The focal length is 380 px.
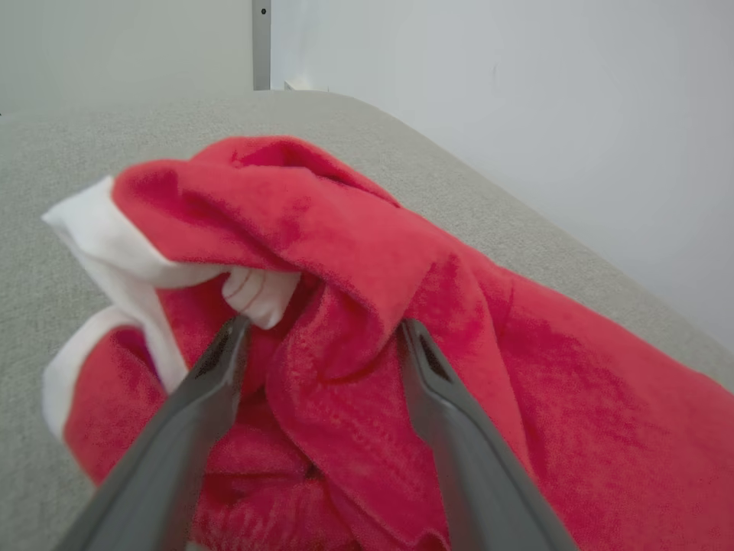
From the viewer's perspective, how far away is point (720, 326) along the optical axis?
0.428 metres

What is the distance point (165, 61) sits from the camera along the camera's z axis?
2.577 feet

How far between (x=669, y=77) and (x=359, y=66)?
53.9 cm

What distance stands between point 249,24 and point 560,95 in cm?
72.5

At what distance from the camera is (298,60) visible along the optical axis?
943mm

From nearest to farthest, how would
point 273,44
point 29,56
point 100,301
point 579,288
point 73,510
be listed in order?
1. point 73,510
2. point 100,301
3. point 579,288
4. point 29,56
5. point 273,44

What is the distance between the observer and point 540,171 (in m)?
0.540

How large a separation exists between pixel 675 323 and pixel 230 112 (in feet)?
1.190

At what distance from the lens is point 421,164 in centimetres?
32.1

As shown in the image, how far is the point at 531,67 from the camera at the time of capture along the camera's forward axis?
1.660 feet

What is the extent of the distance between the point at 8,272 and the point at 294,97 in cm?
28.8

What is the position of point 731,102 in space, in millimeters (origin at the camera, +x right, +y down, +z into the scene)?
(341, -162, 369)

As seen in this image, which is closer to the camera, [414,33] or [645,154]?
[645,154]

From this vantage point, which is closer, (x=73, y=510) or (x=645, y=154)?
(x=73, y=510)

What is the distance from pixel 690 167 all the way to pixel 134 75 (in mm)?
971

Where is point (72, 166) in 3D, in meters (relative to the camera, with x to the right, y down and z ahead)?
(-0.183, -0.068, 0.212)

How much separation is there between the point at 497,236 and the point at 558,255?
47 millimetres

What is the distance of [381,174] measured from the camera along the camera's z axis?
0.289 m

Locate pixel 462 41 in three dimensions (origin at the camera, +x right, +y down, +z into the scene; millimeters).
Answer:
(141, -348, 570)

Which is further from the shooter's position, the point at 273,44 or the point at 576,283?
the point at 273,44

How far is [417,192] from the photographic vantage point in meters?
0.281

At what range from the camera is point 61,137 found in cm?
23.2

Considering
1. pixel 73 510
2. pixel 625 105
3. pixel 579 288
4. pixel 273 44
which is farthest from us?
pixel 273 44
